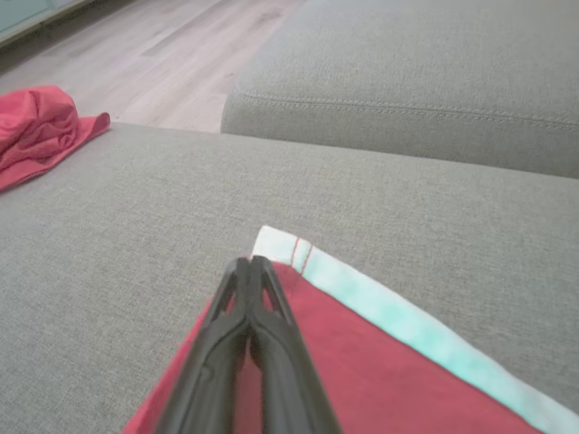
Q1. Looking at this photo, what's the depth of point (362, 251)?
A: 20.5 cm
B: 44.1 cm
A1. A

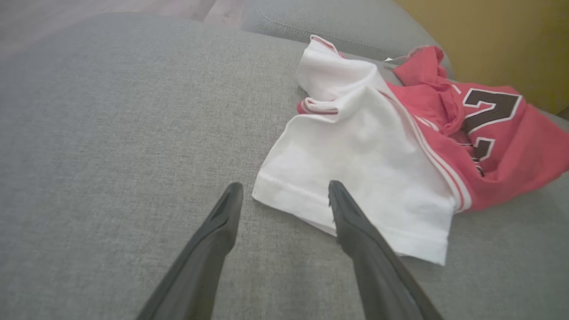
Q2. Looking at this photo, what's the depth of point (403, 13)?
A: 39.1 cm
B: 22.4 cm
C: 68.5 cm
A2. C

